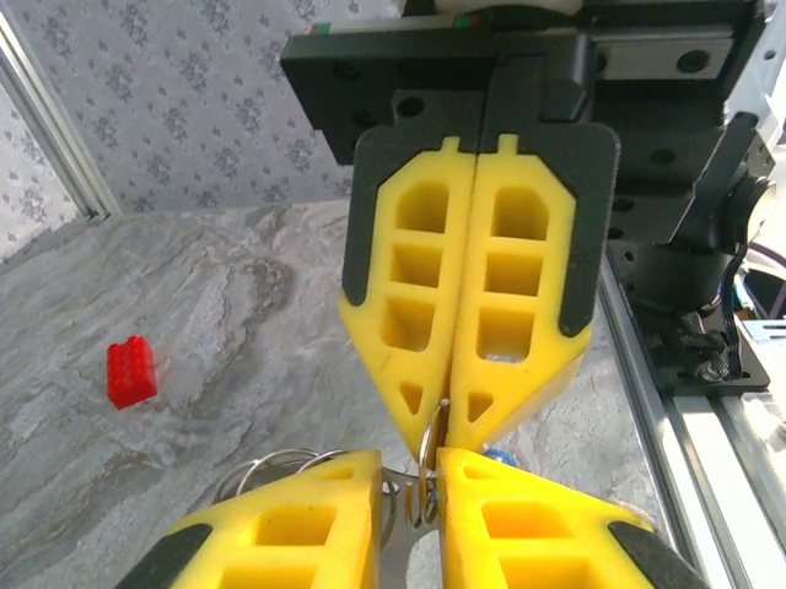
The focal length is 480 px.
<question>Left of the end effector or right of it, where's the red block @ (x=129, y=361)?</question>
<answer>Left.</answer>
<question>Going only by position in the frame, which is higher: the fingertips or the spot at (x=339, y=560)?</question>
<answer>The fingertips.</answer>
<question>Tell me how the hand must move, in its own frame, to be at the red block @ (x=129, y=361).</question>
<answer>Left 0.231 meters, then down 0.152 meters, then forward 0.267 meters.</answer>
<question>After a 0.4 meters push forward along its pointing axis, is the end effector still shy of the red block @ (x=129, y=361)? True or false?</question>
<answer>False.</answer>
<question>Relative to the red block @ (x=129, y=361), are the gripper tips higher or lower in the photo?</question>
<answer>Lower.</answer>
